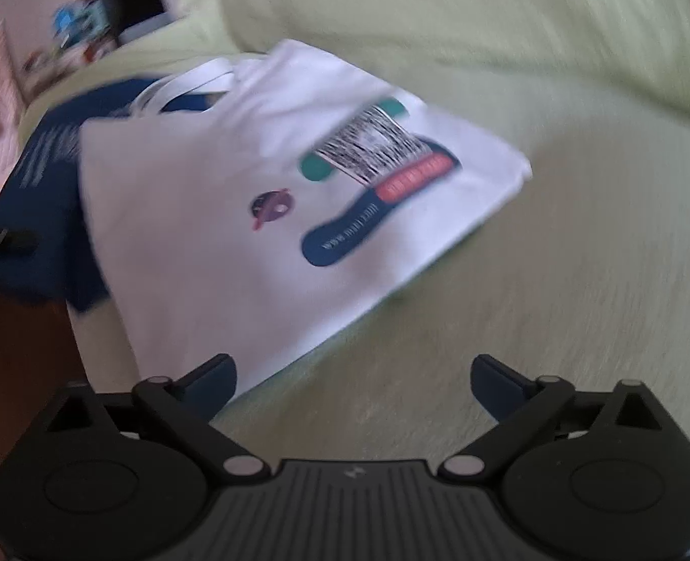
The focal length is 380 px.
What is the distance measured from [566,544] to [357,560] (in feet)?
0.094

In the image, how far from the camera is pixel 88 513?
0.130ft

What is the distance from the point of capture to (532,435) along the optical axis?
6.5 cm

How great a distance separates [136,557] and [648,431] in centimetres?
9.1

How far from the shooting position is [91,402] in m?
0.072

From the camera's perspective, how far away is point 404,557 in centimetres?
3.9

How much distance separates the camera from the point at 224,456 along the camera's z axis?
6.2cm

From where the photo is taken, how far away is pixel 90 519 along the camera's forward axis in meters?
0.039

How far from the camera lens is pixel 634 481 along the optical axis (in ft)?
0.140

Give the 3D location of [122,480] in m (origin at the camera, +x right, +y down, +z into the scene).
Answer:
(-0.038, 0.033, 0.049)

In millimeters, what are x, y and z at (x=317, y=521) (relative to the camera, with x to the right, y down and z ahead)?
(-4, 34, 46)

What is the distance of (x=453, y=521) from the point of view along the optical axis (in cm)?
4.5

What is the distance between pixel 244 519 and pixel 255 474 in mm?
12

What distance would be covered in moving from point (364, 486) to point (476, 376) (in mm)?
76

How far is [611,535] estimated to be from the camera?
34 millimetres

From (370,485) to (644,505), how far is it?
0.150ft

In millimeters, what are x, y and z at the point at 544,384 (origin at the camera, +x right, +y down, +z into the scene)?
(52, 27, 86)

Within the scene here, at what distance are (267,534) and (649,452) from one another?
0.221ft
